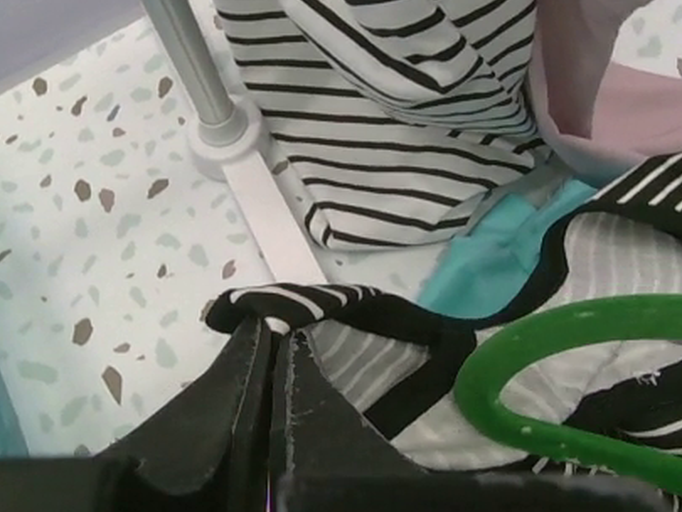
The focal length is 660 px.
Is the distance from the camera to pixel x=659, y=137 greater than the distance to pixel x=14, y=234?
no

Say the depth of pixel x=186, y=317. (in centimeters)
roughly 43.7 cm

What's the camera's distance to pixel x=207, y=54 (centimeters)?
roughly 38.7 cm

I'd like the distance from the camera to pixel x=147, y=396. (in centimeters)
roughly 42.0 cm

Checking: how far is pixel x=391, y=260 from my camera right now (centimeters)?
roughly 43.2 cm

